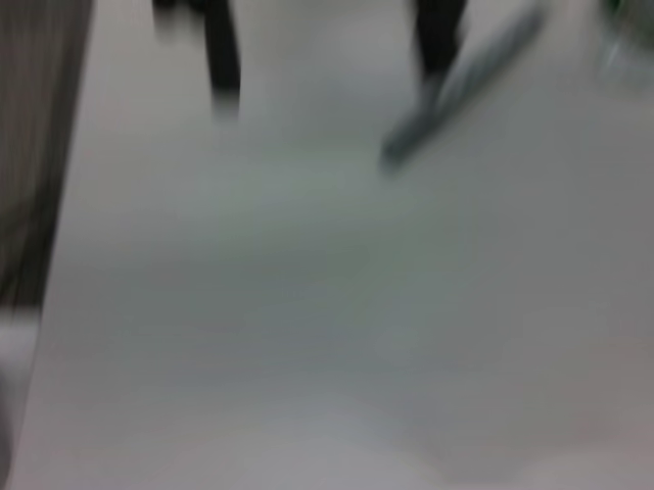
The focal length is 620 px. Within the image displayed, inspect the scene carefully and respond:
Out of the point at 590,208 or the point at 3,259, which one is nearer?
the point at 590,208

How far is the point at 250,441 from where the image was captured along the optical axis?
0.850 ft

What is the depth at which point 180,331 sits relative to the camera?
280 mm

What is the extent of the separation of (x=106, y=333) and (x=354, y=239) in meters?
0.120

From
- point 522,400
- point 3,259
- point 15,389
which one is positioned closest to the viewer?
point 522,400

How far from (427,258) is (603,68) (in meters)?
0.136

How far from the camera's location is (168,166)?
0.312m

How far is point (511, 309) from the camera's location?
10.73 inches

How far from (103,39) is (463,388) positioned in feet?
0.867

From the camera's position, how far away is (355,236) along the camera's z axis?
0.954ft

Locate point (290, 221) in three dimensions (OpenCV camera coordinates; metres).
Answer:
(-0.021, -0.012, 0.296)

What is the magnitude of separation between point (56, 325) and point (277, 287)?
102 millimetres

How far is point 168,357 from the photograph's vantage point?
275 mm

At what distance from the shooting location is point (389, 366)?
0.267 meters

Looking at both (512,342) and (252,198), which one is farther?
(252,198)

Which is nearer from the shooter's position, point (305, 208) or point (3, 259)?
point (305, 208)

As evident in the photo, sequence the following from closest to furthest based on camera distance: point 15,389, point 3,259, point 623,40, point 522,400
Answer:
point 522,400 → point 623,40 → point 15,389 → point 3,259

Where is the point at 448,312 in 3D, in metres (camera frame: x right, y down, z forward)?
(0.051, 0.029, 0.274)

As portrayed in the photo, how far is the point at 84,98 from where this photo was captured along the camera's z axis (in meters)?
0.331

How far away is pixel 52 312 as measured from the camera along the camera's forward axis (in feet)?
0.943

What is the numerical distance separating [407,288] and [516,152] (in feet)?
0.287

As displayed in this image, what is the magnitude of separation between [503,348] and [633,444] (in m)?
0.061

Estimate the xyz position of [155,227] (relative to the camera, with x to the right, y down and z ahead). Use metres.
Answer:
(-0.086, -0.009, 0.300)
